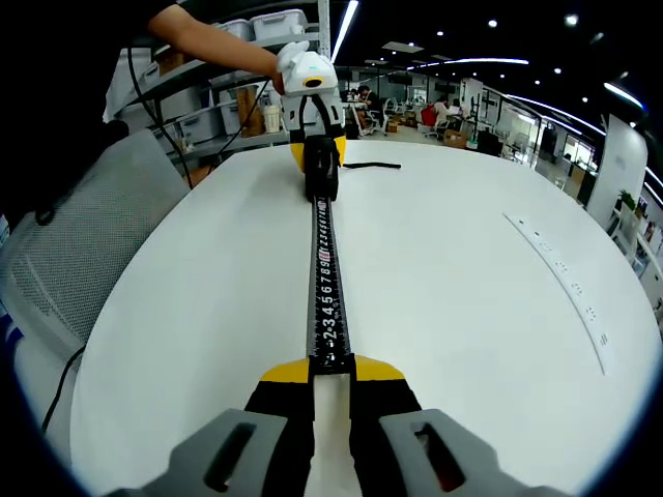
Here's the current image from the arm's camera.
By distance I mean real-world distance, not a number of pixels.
Straight-line distance, pixel [476, 411] to pixel [357, 218]: 8.9 in.
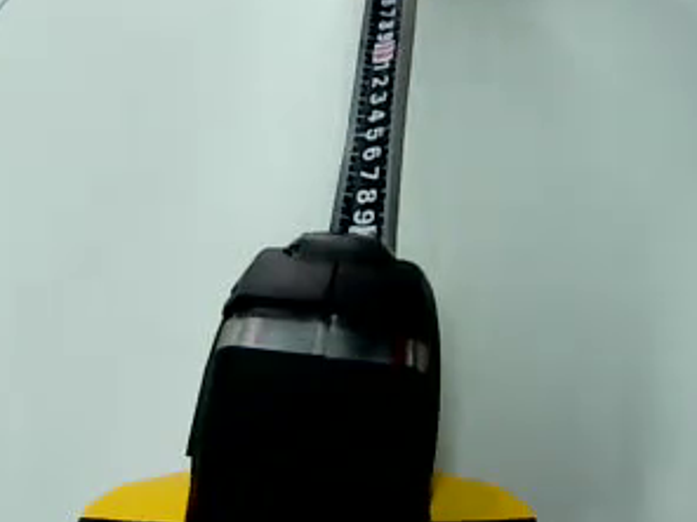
Straight-line distance, pixel [201, 125] to pixel [111, 106]: 2.0 in.
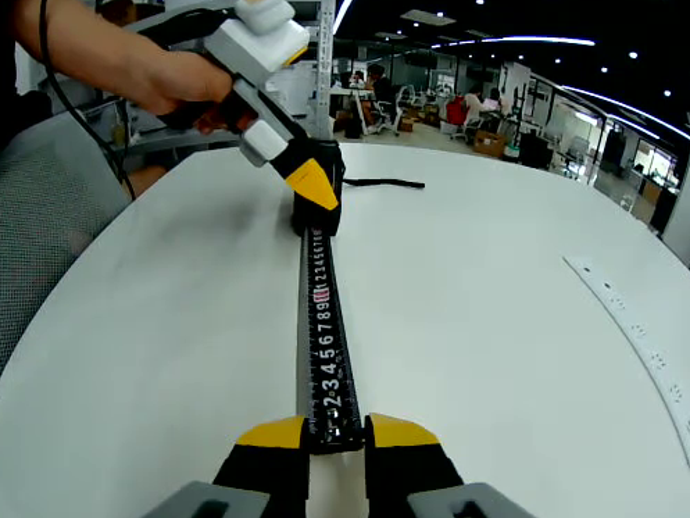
Straight-line distance, pixel [394, 363] to pixel [419, 317]: 1.8 in.
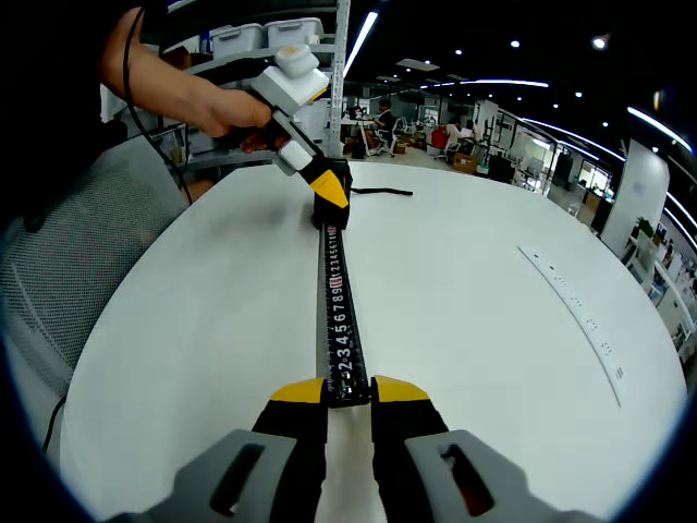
Straight-line distance, pixel [176, 388] to pixel [500, 298]: 11.9 in.
